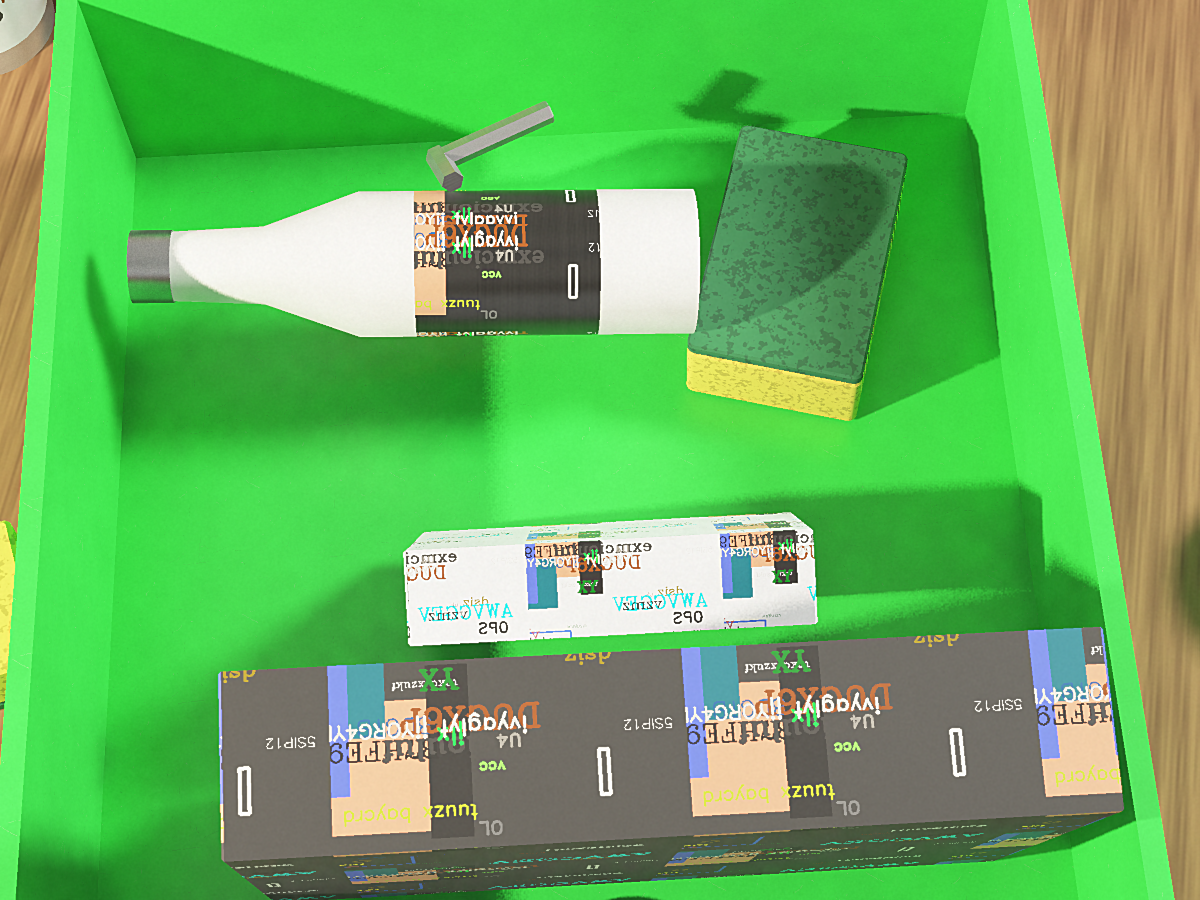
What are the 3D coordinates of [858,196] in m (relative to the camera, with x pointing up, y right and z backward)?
(0.109, 0.112, -0.981)

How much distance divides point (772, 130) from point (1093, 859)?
346 millimetres

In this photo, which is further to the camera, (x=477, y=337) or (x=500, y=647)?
(x=477, y=337)

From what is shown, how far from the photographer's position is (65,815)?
2.785ft

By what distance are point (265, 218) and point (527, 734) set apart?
39.8 centimetres

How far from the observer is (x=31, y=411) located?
2.812 ft

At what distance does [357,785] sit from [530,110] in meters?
0.346

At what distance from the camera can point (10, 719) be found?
802mm

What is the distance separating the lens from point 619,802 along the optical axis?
0.704 meters

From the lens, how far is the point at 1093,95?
105.3 cm

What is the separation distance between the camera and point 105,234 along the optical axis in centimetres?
97.3

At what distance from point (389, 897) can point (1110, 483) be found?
1.141 feet

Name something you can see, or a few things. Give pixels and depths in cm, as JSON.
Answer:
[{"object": "hex key", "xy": [484, 143], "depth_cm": 93.9}, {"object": "bottle", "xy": [448, 263], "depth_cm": 91.0}]

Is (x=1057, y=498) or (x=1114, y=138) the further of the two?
(x=1114, y=138)

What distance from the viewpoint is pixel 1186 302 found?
3.290 feet

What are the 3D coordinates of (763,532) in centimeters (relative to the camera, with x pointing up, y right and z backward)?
(-3.1, 6.1, -84.9)

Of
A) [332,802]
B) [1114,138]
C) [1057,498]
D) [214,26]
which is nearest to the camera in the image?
[332,802]

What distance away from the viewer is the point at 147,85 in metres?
0.998
